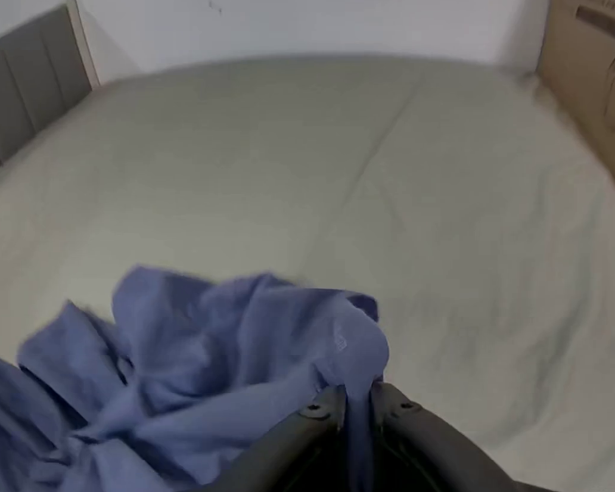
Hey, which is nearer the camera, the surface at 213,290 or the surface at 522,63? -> The surface at 213,290
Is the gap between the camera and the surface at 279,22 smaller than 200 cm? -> Yep
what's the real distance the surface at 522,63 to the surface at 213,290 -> 96.3 cm
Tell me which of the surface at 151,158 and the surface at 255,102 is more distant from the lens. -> The surface at 255,102
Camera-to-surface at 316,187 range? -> 40.4 cm
